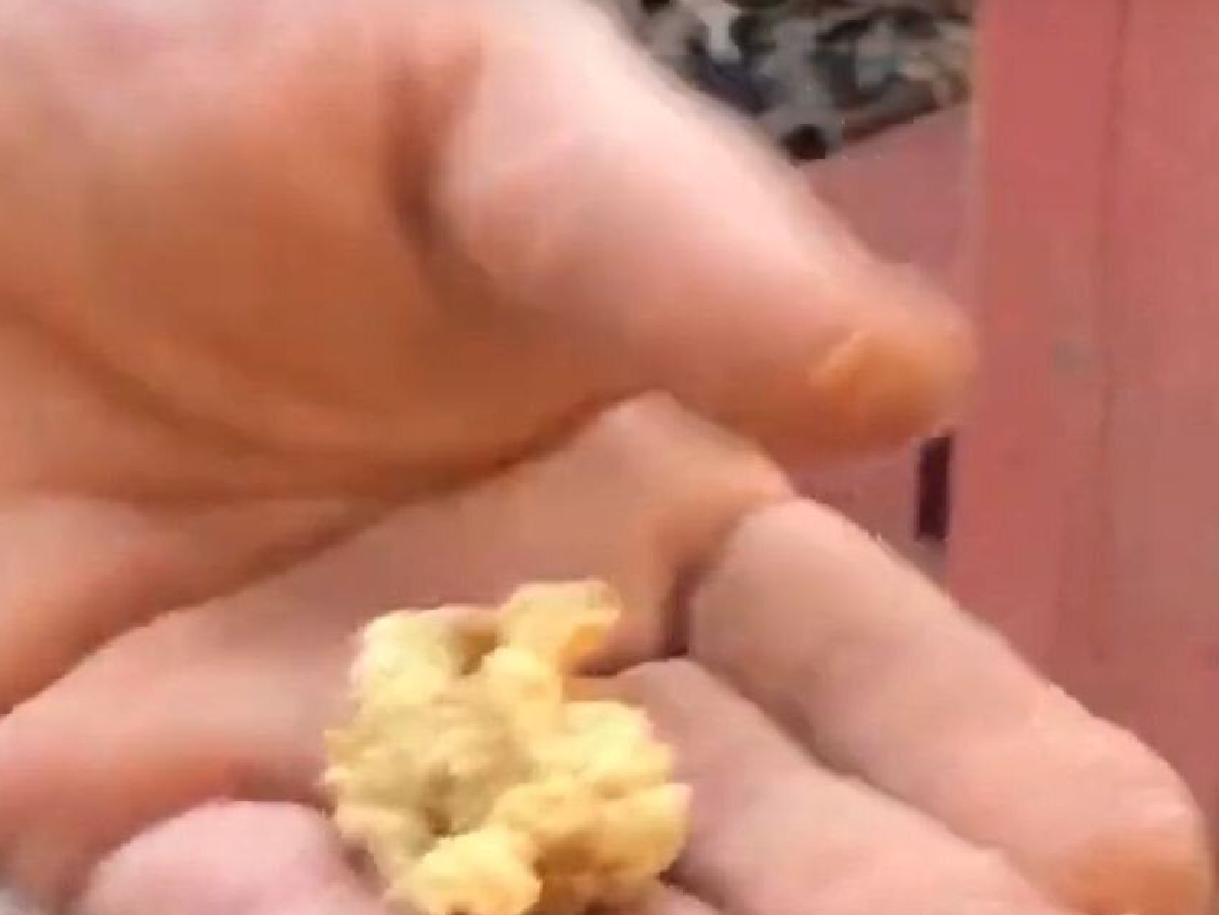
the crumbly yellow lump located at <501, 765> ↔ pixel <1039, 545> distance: 8.3 in
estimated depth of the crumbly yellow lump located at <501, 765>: 17.2 in
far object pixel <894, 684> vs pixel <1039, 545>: pixel <1039, 545>
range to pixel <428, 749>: 17.4 in
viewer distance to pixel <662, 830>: 16.8 in
